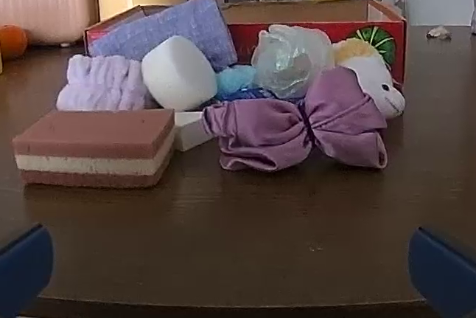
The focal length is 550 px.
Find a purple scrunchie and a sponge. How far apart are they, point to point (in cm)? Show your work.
Purple scrunchie: at (302, 128), depth ~ 35.8 cm
Sponge: at (96, 148), depth ~ 34.7 cm
Gap across the image ~ 13.5 cm
Depth gap = 35.8 - 34.7 = 1.1 cm
Distance = sqrt(gap across the image**2 + depth gap**2) = sqrt(13.5**2 + 1.1**2) = 13.5 cm
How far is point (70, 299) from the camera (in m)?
0.237
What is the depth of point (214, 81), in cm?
46.0
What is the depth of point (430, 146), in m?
0.398
